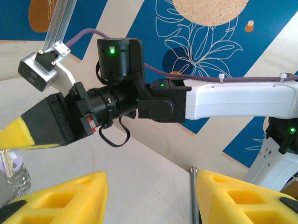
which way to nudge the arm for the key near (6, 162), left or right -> left
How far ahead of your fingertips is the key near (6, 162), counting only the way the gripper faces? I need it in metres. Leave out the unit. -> 0.088
